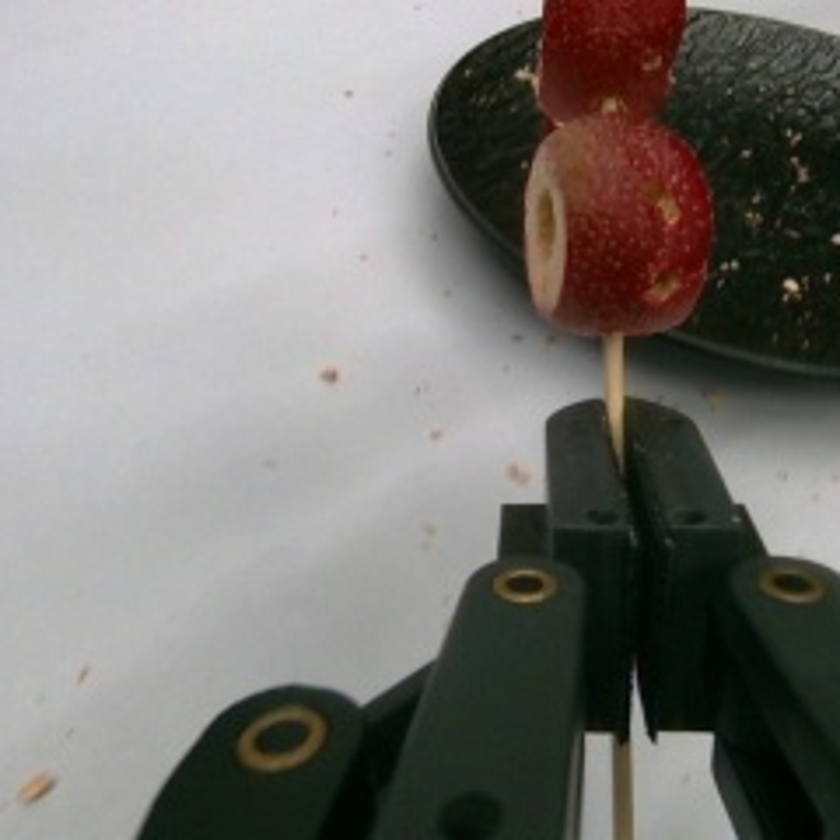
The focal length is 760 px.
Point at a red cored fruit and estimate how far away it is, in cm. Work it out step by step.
Pixel: (621, 222)
Opposite edges: (619, 117), (619, 330)
Size in the image = 330 - 117 = 213 px
Real size: about 2.3 cm
Depth = focal length * real size / size in the image = 760 * 2.3 / 213 = 8.2 cm
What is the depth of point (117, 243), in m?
0.215
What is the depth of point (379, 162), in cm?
25.5
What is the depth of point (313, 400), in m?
0.185
